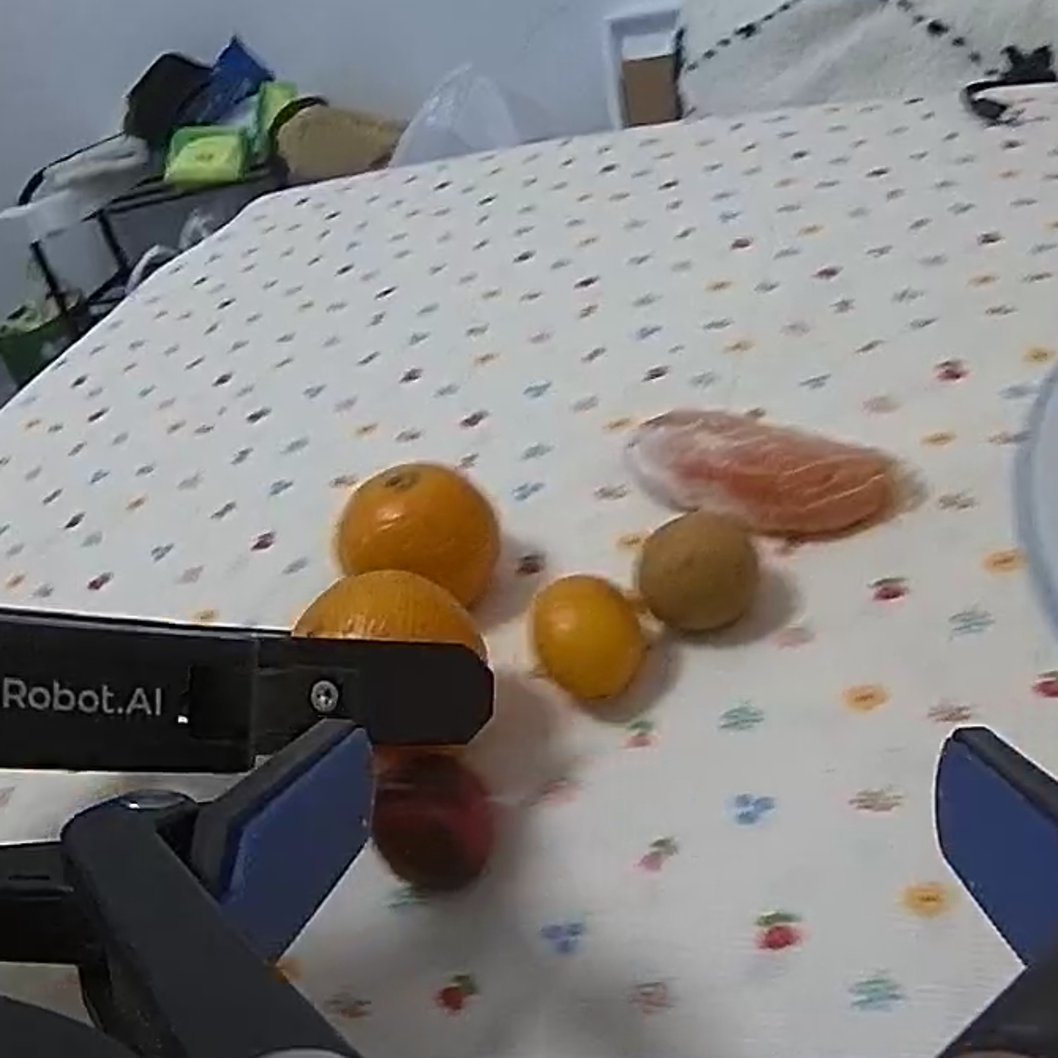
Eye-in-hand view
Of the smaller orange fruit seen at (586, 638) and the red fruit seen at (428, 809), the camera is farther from the smaller orange fruit.
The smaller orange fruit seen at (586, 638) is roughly 2.2 centimeters across.
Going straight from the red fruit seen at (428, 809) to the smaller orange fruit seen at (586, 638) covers 4.9 centimeters.
